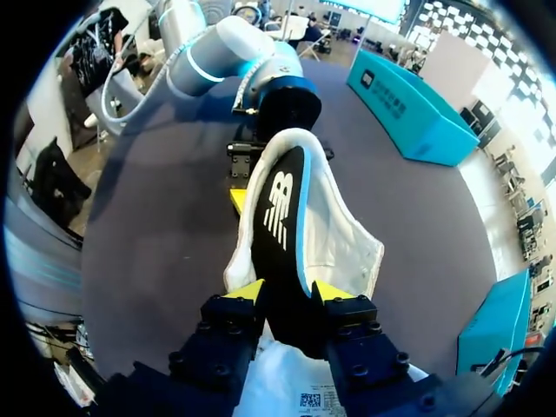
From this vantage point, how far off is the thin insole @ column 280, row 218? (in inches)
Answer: Approximately 4.9 inches.
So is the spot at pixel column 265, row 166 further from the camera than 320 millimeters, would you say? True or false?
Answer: false
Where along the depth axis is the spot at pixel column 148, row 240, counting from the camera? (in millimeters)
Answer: Approximately 184 millimeters.
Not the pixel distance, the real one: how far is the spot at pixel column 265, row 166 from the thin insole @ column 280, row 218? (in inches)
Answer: About 1.8 inches, straight-line.
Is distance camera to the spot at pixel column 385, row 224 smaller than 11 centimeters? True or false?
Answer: false
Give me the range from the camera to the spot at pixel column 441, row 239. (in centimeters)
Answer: Somewhere near 26.3 centimeters.
